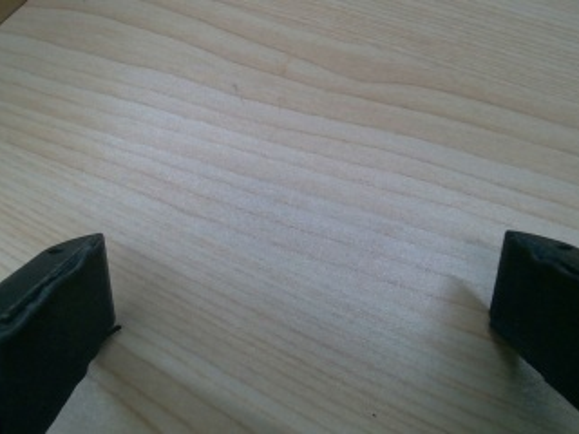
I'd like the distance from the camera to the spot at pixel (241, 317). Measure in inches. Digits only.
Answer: 3.7
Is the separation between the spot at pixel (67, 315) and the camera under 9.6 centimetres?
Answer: yes
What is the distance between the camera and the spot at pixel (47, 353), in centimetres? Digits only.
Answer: 5.9
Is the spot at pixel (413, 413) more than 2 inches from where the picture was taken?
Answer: yes
